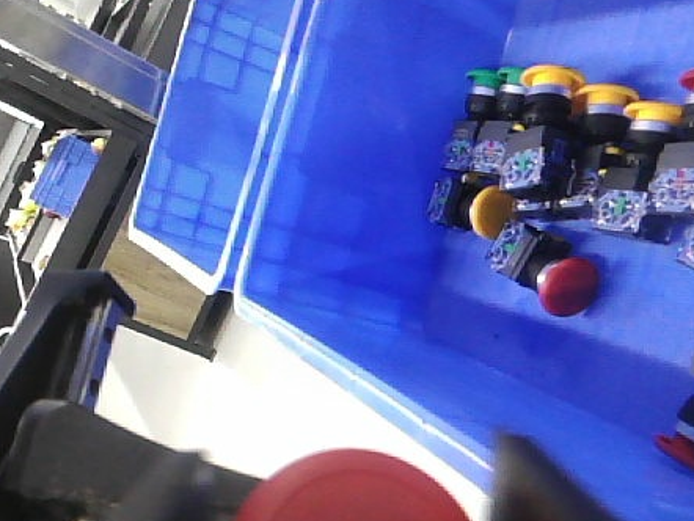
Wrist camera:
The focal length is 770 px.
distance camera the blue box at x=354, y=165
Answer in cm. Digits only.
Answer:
58.3
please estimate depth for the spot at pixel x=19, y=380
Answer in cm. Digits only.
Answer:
18.2
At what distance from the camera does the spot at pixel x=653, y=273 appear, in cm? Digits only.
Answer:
44.0
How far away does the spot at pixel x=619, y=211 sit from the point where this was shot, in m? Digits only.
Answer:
0.441
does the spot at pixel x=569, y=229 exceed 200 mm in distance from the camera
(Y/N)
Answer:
Y
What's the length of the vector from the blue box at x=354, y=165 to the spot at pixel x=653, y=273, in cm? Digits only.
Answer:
23.3
